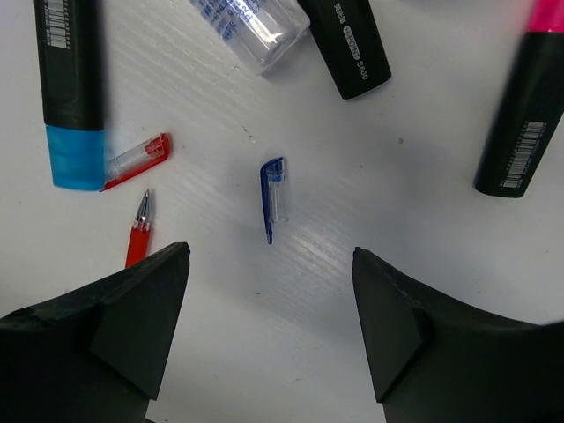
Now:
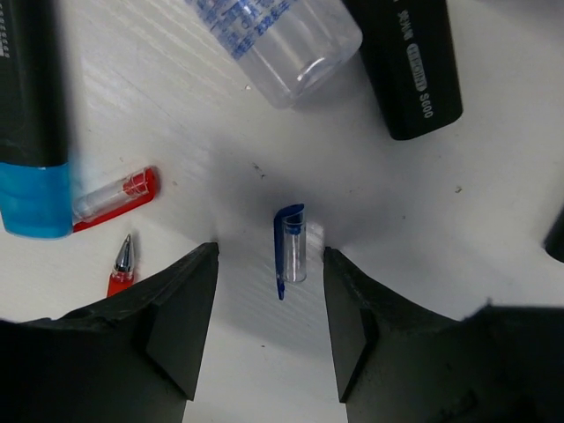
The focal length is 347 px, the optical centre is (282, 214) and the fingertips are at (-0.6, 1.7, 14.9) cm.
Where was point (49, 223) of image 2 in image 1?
[87, 178]
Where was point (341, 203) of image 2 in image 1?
[312, 155]
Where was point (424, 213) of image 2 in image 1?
[376, 162]
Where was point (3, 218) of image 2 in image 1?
[53, 174]
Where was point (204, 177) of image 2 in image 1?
[206, 140]
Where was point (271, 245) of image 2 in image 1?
[259, 196]
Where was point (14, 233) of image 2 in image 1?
[60, 186]
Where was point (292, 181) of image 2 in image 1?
[272, 141]
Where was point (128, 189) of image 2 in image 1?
[148, 150]
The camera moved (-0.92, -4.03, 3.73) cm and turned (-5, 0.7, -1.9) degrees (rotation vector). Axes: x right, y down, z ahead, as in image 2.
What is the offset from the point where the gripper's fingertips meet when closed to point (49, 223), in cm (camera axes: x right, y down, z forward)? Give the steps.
Same point in image 1: (87, 178)
Lens distortion: small
Without the rotation = (87, 178) rotated by (5, -0.7, 1.9) degrees = (80, 140)
Shift in y = 140 − 223 = -83 px
Pixels from centre = 140 − 214 = -74 px
Depth = (focal length × move down − pixels from centre × move ahead) ÷ shift = (347 × (-4.03) − (-74) × 3.73) ÷ (-83) = (-1398.41 − (-276.02)) ÷ (-83) = -1122.39 ÷ (-83) = 13.5 cm
Right of the camera = (x − centre x) × depth ÷ focal length = (49 − 282) × 13.5 ÷ 347 = -9.1 cm
Down from the camera = (y − centre y) × depth ÷ focal length = (223 − 214) × 13.5 ÷ 347 = 0.4 cm
From the fingertips = (right, down, depth) − fingertips = (-9.1, 0.4, 13.5) − (-0.6, 1.7, 14.9) = (-8.5, -1.3, -1.4) cm
Would closing now pinch that exact spot? no
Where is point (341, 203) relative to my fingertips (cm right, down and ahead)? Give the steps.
Same point in image 1: (312, 155)
Lens distortion: small
Without the rotation = (312, 155) rotated by (5, -0.7, 1.9) degrees = (311, 124)
Shift in y = 124 − 203 = -79 px
Pixels from centre = 124 − 214 = -90 px
Depth = (focal length × move down − pixels from centre × move ahead) ÷ shift = (347 × (-4.03) − (-90) × 3.73) ÷ (-79) = (-1398.41 − (-335.7)) ÷ (-79) = -1062.71 ÷ (-79) = 13.5 cm
Right of the camera = (x − centre x) × depth ÷ focal length = (341 − 282) × 13.5 ÷ 347 = 2.3 cm
Down from the camera = (y − centre y) × depth ÷ focal length = (203 − 214) × 13.5 ÷ 347 = -0.4 cm
From the fingertips = (right, down, depth) − fingertips = (2.3, -0.4, 13.5) − (-0.6, 1.7, 14.9) = (2.9, -2.1, -1.4) cm
Would closing now pinch that exact spot? no
